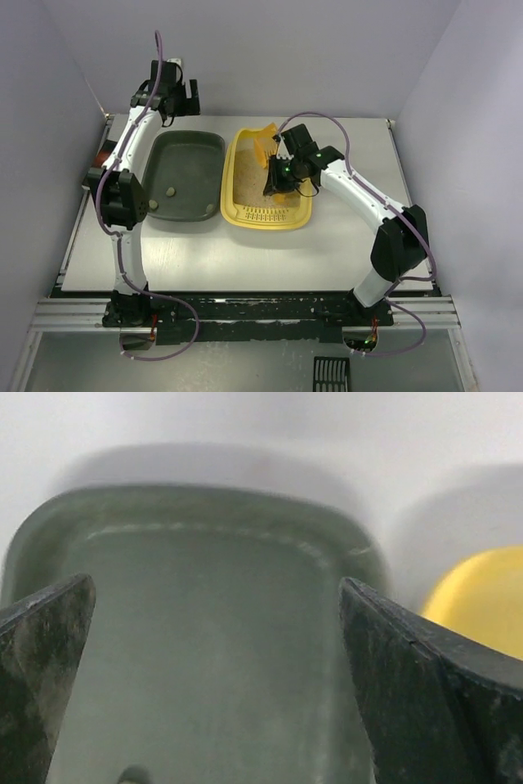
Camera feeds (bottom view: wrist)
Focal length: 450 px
Q1. Estimate the straight-line distance from the gripper tips to the dark grey-green tray at (210, 599). Report lengths in centimeters.
A1. 21.0 cm

